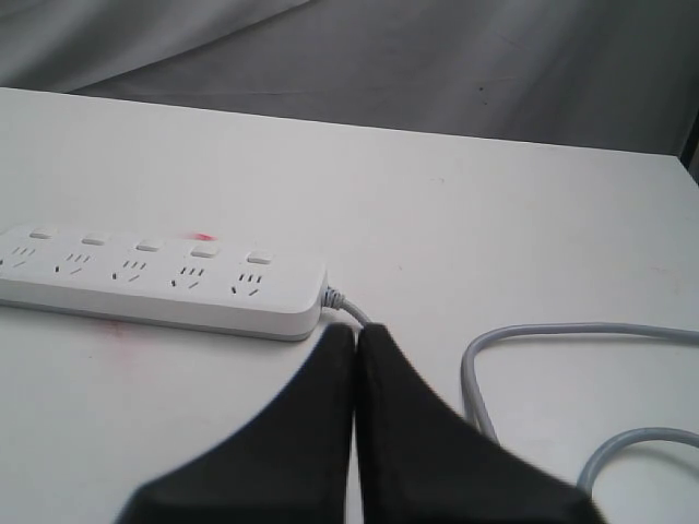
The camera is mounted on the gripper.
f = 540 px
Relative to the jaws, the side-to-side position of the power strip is 0.128 metres to the left.
